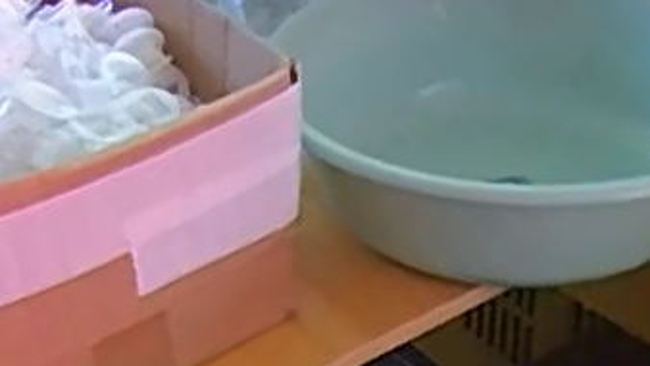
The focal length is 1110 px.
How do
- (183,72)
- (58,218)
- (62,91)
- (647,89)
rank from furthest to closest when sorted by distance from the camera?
(647,89)
(183,72)
(62,91)
(58,218)

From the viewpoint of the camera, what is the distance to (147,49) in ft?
2.063

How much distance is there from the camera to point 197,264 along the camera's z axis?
53.8 cm

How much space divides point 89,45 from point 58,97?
71 mm

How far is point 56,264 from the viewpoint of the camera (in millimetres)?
485

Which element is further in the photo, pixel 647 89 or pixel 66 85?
pixel 647 89

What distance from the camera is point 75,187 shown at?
472mm

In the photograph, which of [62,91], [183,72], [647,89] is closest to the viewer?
[62,91]

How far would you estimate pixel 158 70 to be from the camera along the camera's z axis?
2.046 ft

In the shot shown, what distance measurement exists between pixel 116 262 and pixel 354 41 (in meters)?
0.312

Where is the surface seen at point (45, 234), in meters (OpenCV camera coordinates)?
(-0.121, 0.022, 0.474)

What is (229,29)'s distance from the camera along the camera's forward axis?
0.614m

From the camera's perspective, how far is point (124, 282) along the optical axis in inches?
20.03

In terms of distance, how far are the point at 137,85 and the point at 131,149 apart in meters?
0.121

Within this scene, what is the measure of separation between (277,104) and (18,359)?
169 mm

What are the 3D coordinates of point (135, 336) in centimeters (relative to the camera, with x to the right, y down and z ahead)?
(-9.2, 7.4, 53.4)

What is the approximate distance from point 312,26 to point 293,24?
0.51 inches

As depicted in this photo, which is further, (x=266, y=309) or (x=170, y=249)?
(x=266, y=309)

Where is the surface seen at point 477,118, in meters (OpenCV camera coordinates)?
(0.103, -0.043, 0.756)

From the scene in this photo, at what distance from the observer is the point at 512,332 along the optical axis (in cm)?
118.1

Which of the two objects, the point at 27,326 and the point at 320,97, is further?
the point at 320,97

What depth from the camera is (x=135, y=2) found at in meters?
0.653

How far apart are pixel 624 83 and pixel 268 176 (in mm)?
296
